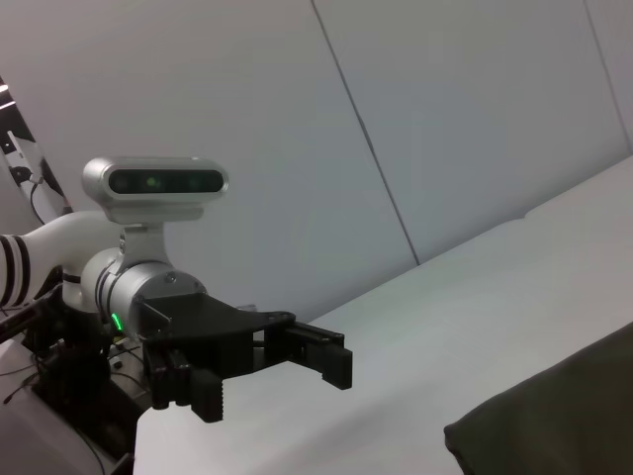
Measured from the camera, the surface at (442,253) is 0.877 m away.
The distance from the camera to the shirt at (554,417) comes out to 0.420 m.
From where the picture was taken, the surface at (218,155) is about 0.821 m away.
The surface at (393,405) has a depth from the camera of 0.543 m.
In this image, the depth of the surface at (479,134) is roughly 0.897 m.
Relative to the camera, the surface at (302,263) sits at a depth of 0.868 m.
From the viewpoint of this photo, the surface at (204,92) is 0.804 m away.
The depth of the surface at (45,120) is 0.763 m.
